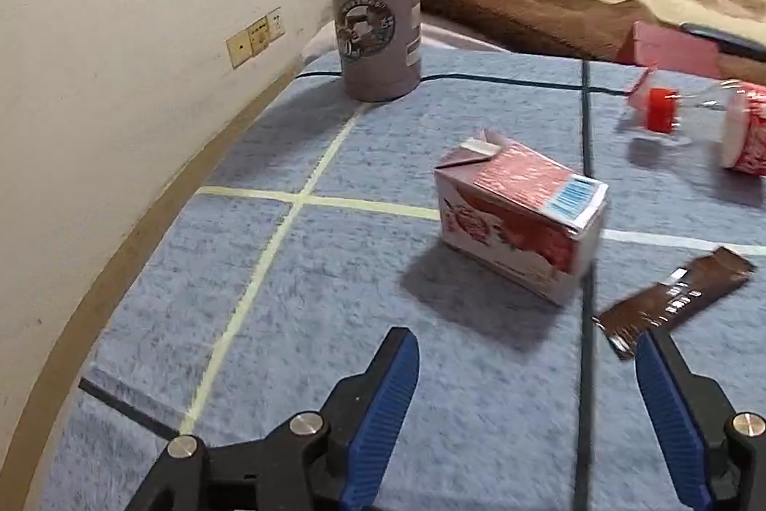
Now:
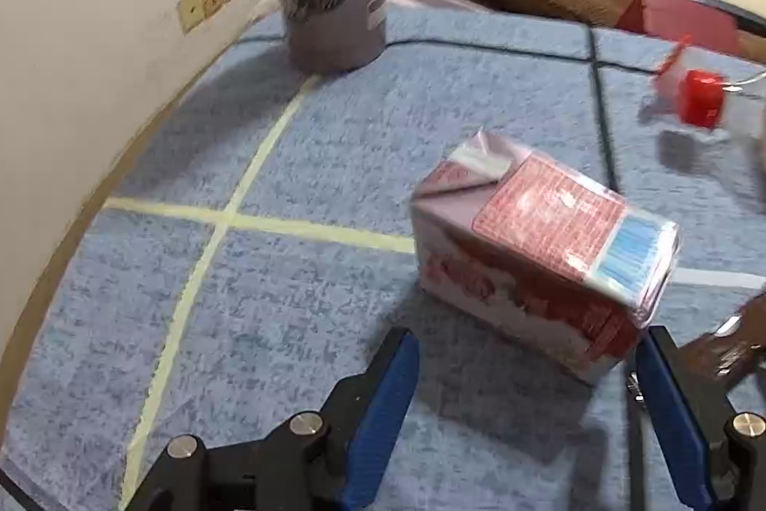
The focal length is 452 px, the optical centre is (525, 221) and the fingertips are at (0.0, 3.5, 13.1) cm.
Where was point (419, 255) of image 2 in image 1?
[441, 216]
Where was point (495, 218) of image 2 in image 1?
[487, 178]
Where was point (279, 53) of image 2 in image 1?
[336, 84]
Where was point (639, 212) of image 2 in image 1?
[579, 175]
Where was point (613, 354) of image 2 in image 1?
[566, 271]
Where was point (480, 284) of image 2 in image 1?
[480, 228]
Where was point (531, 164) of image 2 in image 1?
[514, 148]
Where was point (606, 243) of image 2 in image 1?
[557, 193]
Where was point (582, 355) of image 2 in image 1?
[548, 277]
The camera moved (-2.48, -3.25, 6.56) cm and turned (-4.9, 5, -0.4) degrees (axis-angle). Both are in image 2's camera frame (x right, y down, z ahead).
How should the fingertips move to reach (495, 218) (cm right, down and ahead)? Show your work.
Same point in image 1: (487, 178)
Lens distortion: small
Without the rotation = (487, 178) rotated by (4.9, -5, 0.4) degrees = (447, 137)
Parallax in y = 137 - 218 = -81 px
Pixels from centre = 137 - 221 = -84 px
Depth = (focal length · move down - pixels from centre · move ahead) / parallax = (452 · (-3.25) - (-84) · 6.56) / (-81) = (-1469 - (-551.04)) / (-81) = -917.96 / (-81) = 11.3 cm
Right of the camera = (x - centre x) · depth / focal length = (495 - 525) · 11.3 / 452 = -0.8 cm
Down from the camera = (y - centre y) · depth / focal length = (218 - 221) · 11.3 / 452 = -0.1 cm
Offset = (right, down, depth) - fingertips = (-0.8, -0.1, 11.3) - (0.0, 3.5, 13.1) = (-0.8, -3.6, -1.8) cm
Between the fingers? no
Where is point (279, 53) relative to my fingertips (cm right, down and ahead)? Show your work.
Same point in image 1: (336, 84)
Lens distortion: too large to triangulate
Depth ≈ 24.2 cm
Right of the camera ≈ -15.7 cm
Down from the camera ≈ -10.7 cm
Offset = (right, down, depth) - fingertips = (-15.7, -10.7, 24.2) - (0.0, 3.5, 13.1) = (-15.7, -14.2, 11.1) cm
Between the fingers? no
